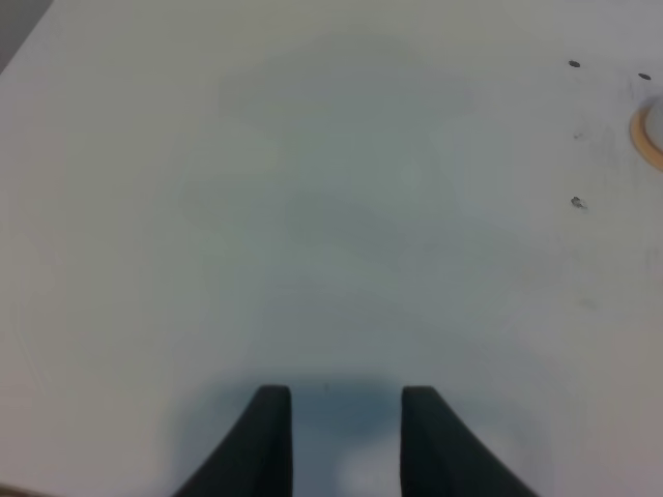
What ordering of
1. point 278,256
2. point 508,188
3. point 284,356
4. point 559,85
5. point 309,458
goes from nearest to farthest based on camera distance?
1. point 309,458
2. point 284,356
3. point 278,256
4. point 508,188
5. point 559,85

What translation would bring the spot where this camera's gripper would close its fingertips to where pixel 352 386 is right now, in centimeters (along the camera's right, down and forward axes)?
(0.5, 4.2, 21.3)

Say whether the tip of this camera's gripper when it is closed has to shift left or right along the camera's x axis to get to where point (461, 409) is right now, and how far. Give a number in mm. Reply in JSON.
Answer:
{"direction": "right", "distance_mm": 62}

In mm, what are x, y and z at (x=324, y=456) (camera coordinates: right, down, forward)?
(-6, 102, 317)

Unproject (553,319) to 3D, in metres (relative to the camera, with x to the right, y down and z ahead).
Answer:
(0.125, 0.039, 0.365)

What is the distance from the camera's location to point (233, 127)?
0.43 meters

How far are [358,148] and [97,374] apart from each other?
0.713 feet

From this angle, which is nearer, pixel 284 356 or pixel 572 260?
pixel 284 356

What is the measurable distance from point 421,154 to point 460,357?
0.15m

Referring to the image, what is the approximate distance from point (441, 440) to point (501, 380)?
0.26 metres

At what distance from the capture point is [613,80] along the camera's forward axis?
1.574 feet

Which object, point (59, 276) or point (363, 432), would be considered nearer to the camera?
point (363, 432)

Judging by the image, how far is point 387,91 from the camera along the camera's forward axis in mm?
461

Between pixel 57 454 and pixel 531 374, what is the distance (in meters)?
0.25

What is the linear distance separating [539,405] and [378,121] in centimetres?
21.8

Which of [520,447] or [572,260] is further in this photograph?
[572,260]

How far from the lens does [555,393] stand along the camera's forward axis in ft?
1.12

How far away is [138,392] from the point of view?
1.077 ft

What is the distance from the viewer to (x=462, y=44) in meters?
0.49

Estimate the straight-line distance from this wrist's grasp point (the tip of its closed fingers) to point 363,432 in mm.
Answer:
211

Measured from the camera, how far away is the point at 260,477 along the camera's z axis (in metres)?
0.09

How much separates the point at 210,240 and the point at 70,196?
0.09 metres

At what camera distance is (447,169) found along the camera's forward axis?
42.2cm

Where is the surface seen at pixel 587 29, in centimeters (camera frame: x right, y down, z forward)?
(20.2, -17.9, 51.0)

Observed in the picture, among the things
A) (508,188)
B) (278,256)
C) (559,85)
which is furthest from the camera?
(559,85)

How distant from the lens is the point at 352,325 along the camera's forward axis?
35.6cm

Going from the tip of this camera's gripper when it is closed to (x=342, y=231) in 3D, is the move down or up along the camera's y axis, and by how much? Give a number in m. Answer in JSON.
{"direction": "up", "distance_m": 0.043}
